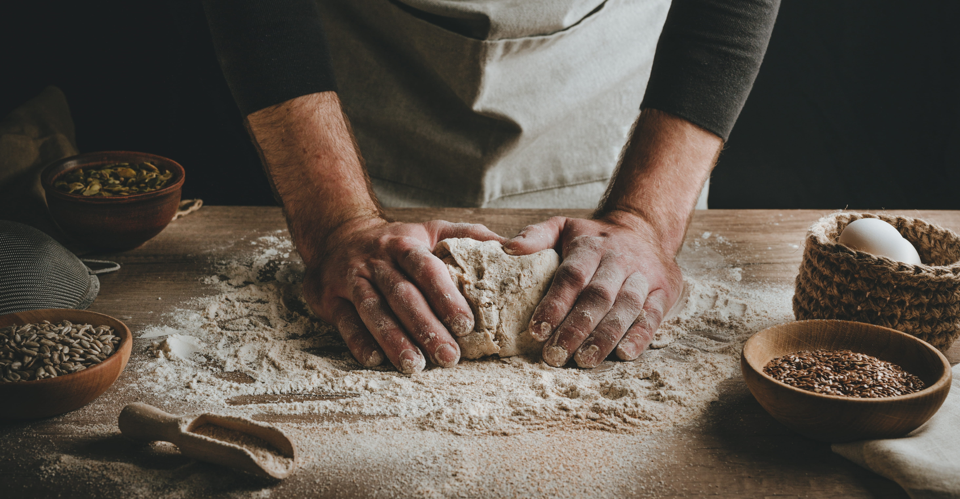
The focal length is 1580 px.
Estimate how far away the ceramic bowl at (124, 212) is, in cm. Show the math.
Edges: (41, 182), (184, 182)
Physical size: about 11.6 cm
Apparent size = 184 - 41 = 143 px
Depth = focal length * physical size / apparent size = 1580 * 11.6 / 143 = 128.2 cm
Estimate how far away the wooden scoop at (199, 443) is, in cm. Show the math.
Edges: (121, 411), (296, 459)
Physical size: about 12.1 cm
Apparent size = sqrt((296 - 121)^2 + (459 - 411)^2) = 181 px
Depth = focal length * physical size / apparent size = 1580 * 12.1 / 181 = 105.6 cm
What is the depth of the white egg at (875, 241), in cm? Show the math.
Edges: (839, 237), (920, 259)
Physical size: about 6.1 cm
Apparent size = sqrt((920 - 839)^2 + (259 - 237)^2) = 84 px
Depth = focal length * physical size / apparent size = 1580 * 6.1 / 84 = 114.7 cm
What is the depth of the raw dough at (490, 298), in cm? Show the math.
Edges: (434, 253), (557, 254)
Physical size: about 9.2 cm
Apparent size = sqrt((557 - 434)^2 + (254 - 253)^2) = 123 px
Depth = focal length * physical size / apparent size = 1580 * 9.2 / 123 = 118.2 cm
